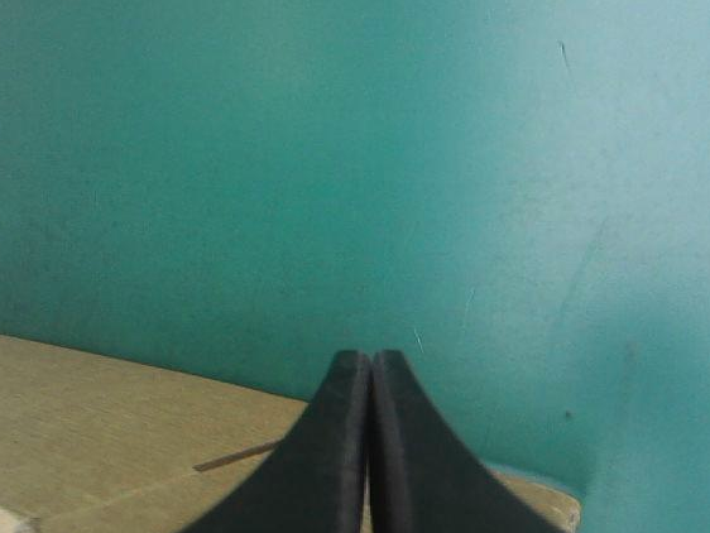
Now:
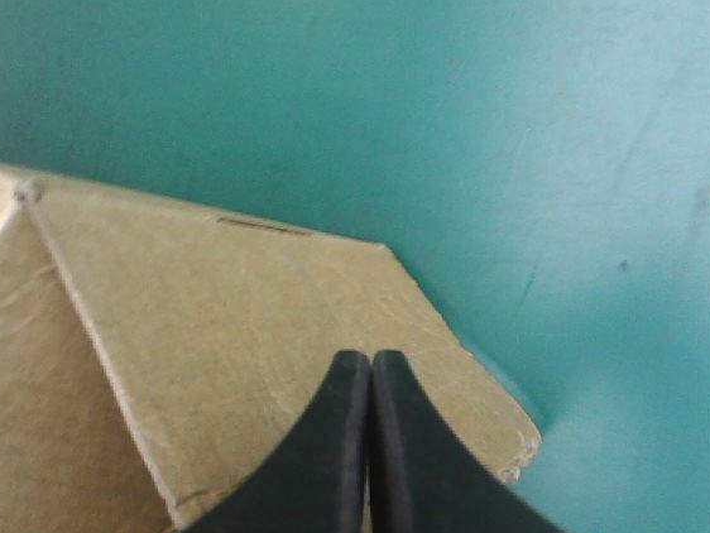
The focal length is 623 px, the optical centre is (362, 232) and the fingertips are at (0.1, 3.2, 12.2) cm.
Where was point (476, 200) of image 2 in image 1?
[434, 355]
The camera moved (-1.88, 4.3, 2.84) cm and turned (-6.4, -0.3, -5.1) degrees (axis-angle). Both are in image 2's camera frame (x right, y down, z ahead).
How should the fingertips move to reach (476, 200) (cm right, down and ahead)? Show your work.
In image 1: (434, 355)
Lens distortion: small
Without the rotation = (434, 355) rotated by (6.4, 0.3, 5.1) degrees = (428, 290)
Disparity in y = 290 - 200 = 90 px
Pixels from centre = 290 - 232 = 58 px
Depth = (focal length · move down - pixels from centre · move ahead) / disparity = (623 · 4.3 - 58 · 2.84) / 90 = (2678.9 - 164.72) / 90 = 2514.18 / 90 = 27.9 cm
Right of the camera = (x - centre x) · depth / focal length = (476 - 362) · 27.9 / 623 = 5.1 cm
Down from the camera = (y - centre y) · depth / focal length = (200 - 232) · 27.9 / 623 = -1.4 cm
Offset = (right, down, depth) - fingertips = (5.1, -1.4, 27.9) - (0.1, 3.2, 12.2) = (5.0, -4.6, 15.7) cm
Between the fingers? no
